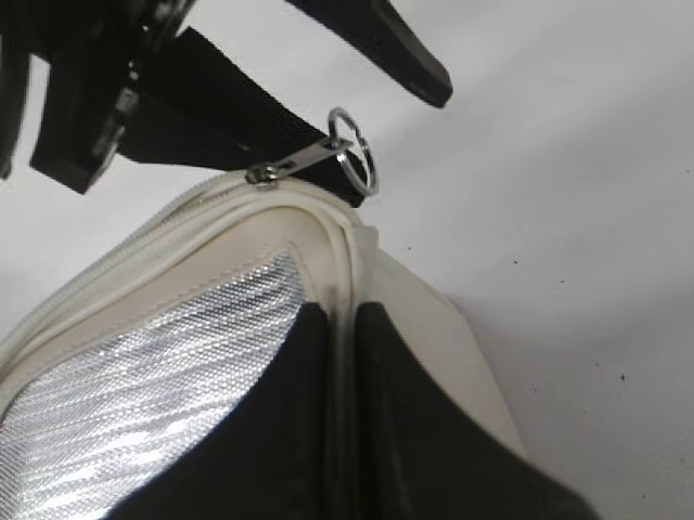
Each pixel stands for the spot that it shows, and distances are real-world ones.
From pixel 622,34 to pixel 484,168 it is 8.7 centimetres.
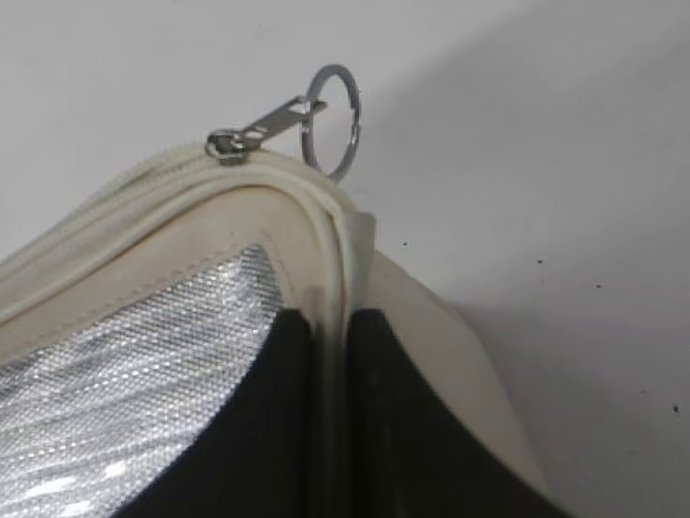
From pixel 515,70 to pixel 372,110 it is 5.9 centimetres.
